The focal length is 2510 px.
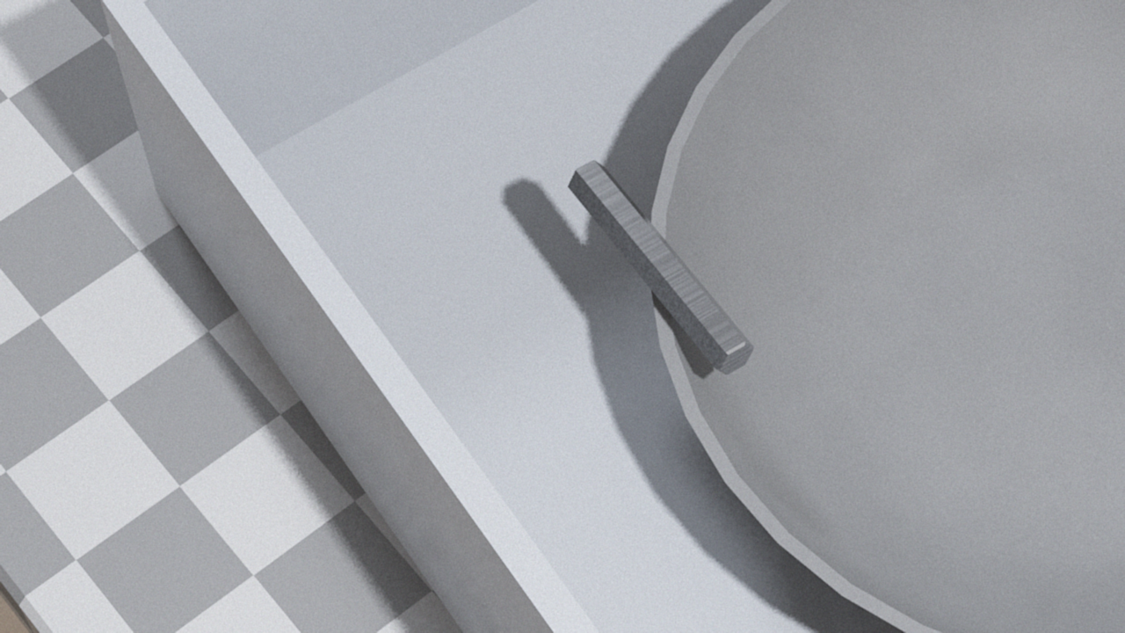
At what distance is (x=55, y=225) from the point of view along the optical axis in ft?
1.849

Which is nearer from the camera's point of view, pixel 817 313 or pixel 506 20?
pixel 817 313

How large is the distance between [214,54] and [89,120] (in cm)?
6.1

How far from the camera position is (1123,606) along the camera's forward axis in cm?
50.1

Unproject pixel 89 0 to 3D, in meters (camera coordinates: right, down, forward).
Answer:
(-0.112, -0.075, 0.593)

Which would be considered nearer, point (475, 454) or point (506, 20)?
point (475, 454)

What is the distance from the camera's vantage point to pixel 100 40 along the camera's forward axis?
1.928ft

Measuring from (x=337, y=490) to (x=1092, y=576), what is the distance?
15.8 centimetres

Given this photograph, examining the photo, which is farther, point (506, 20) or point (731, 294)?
point (506, 20)

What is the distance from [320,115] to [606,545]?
12.3 cm

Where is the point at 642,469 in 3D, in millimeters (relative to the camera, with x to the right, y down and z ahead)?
(17, 32, 530)

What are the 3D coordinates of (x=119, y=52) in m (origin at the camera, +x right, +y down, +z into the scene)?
(-0.091, -0.054, 0.516)

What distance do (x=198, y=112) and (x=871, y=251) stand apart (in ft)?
0.504

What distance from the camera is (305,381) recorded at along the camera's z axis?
525 millimetres

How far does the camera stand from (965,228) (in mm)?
552

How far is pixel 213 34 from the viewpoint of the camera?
0.523 metres

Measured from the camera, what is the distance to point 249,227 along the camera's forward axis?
49.0cm

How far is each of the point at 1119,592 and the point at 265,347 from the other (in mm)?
188

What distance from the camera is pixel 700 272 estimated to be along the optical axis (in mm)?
520

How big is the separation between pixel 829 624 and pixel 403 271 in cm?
12.2

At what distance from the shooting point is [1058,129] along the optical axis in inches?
22.10
